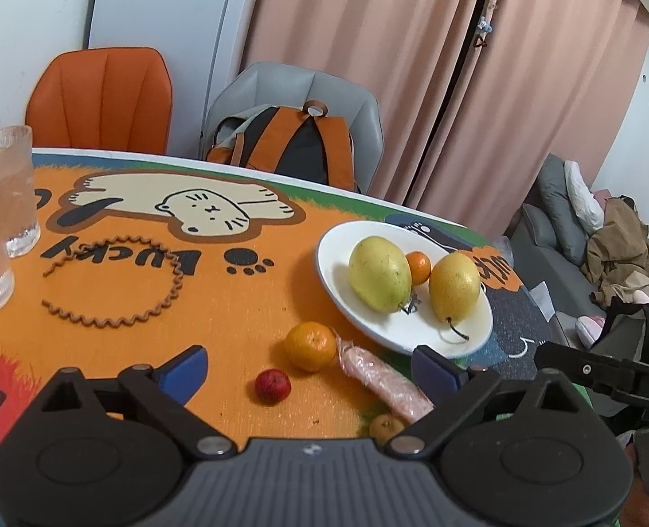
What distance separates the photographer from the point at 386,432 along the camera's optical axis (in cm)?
21.1

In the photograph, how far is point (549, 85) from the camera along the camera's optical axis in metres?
1.376

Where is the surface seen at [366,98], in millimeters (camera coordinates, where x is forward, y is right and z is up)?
(825, 120, 453)

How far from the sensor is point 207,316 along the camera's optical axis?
0.893ft

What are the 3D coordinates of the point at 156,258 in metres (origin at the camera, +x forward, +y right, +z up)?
(0.307, -0.172, 0.006)

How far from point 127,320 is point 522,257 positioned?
6.950ft

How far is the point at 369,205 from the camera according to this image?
1.795ft

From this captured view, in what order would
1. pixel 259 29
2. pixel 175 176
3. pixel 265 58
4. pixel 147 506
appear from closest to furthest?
pixel 147 506, pixel 175 176, pixel 259 29, pixel 265 58

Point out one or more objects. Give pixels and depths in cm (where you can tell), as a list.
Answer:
- counter (146, 325): 24.3 cm
- small red fruit (272, 386): 21.9 cm
- white plate (403, 336)
- loose mandarin (310, 345): 24.3 cm
- small yellowish fruit (386, 426): 21.5 cm

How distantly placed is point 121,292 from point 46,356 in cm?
9.5

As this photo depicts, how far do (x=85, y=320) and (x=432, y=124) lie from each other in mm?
1639

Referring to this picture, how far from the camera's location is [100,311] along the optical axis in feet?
0.774

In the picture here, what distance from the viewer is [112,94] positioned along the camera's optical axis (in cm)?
75.8

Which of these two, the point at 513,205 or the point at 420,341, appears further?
the point at 513,205

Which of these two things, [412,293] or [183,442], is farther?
[412,293]

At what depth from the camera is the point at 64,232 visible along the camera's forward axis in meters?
0.289

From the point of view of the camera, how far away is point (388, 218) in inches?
20.77

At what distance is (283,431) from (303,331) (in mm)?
77
